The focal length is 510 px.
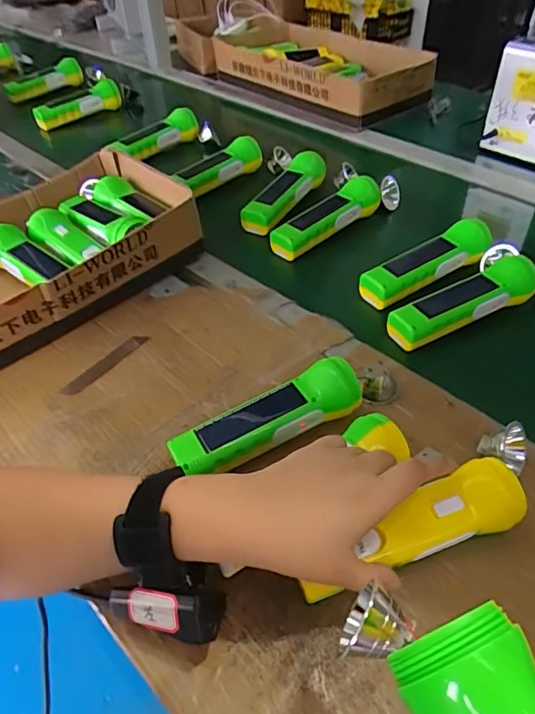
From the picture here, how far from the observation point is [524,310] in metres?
0.58

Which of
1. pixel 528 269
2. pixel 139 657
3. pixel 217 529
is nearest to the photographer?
pixel 217 529

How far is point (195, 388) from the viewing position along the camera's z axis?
1.598 feet

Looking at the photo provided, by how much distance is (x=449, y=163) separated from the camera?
2.749 ft

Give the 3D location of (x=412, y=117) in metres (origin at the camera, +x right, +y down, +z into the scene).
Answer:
(0.267, -0.435, 0.977)

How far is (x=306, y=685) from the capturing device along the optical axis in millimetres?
299

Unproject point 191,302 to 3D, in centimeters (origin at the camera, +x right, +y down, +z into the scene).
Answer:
(-8.5, -5.9, 58.6)

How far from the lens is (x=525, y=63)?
0.76m

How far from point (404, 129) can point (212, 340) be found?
2.146ft

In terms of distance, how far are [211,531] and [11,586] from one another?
152 millimetres

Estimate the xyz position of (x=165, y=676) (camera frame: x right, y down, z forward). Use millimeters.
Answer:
(-65, 203, 308)

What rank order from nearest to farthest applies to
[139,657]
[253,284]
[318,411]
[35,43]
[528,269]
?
[139,657], [318,411], [528,269], [253,284], [35,43]

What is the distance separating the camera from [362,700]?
0.957ft

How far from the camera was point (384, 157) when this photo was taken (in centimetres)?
94.5

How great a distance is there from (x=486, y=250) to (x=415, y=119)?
19.04 inches

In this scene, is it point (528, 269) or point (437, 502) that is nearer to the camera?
point (437, 502)

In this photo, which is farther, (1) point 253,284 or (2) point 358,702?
(1) point 253,284

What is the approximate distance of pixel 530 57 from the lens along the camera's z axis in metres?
0.76

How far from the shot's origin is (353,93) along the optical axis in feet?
3.02

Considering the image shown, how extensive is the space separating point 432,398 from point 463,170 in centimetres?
51.2

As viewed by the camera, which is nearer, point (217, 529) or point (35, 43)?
point (217, 529)

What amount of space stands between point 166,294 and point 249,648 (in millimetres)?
401

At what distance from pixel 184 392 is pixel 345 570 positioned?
0.813ft
